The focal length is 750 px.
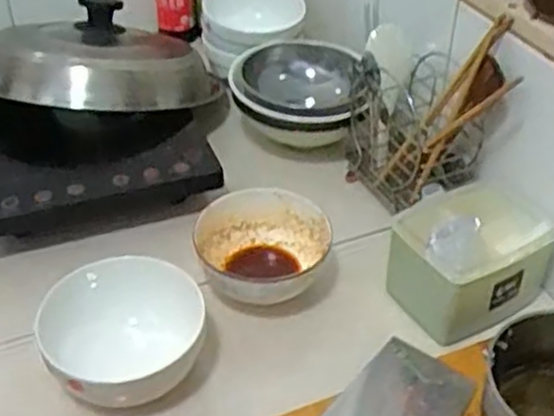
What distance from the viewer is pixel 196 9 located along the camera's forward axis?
127.4 centimetres

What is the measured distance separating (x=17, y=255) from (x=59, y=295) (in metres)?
0.16

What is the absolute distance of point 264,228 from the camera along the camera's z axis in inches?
32.68

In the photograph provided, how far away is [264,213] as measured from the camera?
0.83 meters

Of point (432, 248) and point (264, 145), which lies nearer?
point (432, 248)

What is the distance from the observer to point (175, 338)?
2.415 ft

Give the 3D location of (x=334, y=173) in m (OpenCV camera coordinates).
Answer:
(0.074, -0.045, 0.968)

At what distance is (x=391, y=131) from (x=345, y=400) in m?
0.36

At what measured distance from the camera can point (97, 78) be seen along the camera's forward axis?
929 mm

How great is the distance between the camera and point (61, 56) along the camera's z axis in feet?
3.03

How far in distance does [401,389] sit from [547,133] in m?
0.30

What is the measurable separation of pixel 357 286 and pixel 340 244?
6.7 centimetres

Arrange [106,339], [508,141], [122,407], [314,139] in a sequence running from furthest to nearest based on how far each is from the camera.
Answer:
[314,139] > [508,141] > [106,339] > [122,407]

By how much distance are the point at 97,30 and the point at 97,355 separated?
0.51m

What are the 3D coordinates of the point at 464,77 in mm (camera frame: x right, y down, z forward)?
(206, -143, 819)

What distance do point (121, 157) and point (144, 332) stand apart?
0.948ft

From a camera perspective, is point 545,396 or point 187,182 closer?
point 545,396

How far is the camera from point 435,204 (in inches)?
29.95

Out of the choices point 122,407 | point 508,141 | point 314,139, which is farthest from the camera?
point 314,139

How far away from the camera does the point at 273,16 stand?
1164 mm

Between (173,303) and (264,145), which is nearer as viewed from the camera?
(173,303)

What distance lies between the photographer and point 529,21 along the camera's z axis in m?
0.76

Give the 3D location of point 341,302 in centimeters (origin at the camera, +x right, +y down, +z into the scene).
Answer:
(6.8, 10.0, 79.4)
